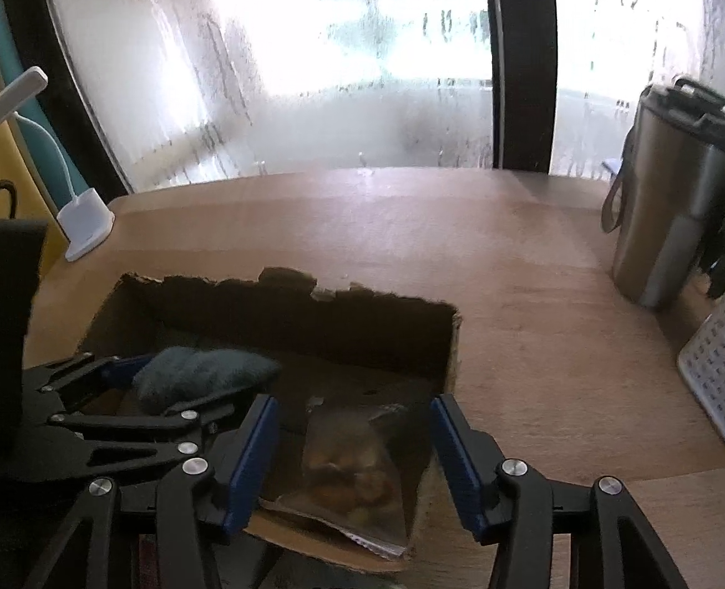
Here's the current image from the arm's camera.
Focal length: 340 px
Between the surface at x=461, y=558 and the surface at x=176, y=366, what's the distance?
~0.185 m
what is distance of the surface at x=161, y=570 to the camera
~0.038 m
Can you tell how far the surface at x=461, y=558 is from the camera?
~0.133 m
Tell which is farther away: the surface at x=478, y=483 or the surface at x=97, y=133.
the surface at x=97, y=133
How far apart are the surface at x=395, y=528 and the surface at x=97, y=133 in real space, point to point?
~0.818 m
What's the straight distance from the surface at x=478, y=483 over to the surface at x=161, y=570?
~0.072 m
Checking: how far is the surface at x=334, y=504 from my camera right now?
~0.130 m
